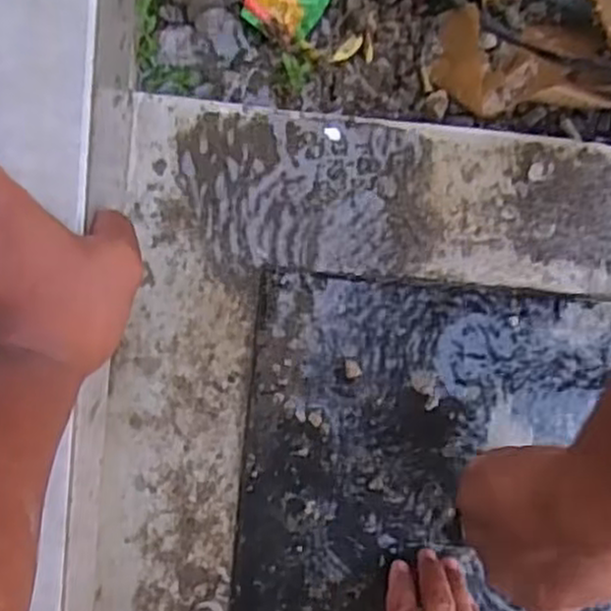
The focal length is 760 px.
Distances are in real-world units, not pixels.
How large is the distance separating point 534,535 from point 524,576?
0.037m

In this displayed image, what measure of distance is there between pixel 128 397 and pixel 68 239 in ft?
0.707

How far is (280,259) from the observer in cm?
52.3

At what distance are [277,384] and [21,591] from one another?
0.326 m

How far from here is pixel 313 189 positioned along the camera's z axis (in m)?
0.523

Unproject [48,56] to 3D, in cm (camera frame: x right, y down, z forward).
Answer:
(-11.5, -10.9, 34.8)

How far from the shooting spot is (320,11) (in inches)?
21.60

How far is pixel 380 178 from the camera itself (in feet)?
1.728

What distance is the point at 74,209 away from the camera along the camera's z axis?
1.154 ft

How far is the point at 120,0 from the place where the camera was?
1.303ft

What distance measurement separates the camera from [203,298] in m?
0.522

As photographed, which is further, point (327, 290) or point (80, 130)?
point (327, 290)

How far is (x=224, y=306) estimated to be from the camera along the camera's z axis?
1.716 ft

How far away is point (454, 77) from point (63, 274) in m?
0.336

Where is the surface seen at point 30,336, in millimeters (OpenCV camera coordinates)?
(-114, 13, 306)

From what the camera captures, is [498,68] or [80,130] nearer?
[80,130]

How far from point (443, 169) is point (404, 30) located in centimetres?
10.2

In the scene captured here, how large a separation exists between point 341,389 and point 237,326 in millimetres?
84

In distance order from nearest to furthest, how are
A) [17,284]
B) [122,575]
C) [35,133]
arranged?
[17,284], [35,133], [122,575]

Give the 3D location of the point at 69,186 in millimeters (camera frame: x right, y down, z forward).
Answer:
(-109, -54, 351)

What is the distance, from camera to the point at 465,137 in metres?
0.536

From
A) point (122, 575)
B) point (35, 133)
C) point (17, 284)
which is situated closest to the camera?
point (17, 284)

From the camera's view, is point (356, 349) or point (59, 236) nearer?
point (59, 236)
